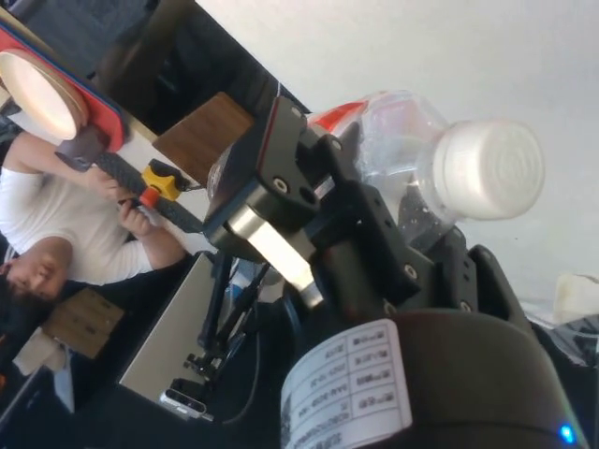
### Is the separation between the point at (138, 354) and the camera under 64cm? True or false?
false

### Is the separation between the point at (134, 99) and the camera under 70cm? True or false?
false

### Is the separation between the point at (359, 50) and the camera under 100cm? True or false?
true

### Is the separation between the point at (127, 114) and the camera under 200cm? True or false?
true

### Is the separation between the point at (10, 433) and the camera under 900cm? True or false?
true

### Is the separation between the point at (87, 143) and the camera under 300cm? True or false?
true

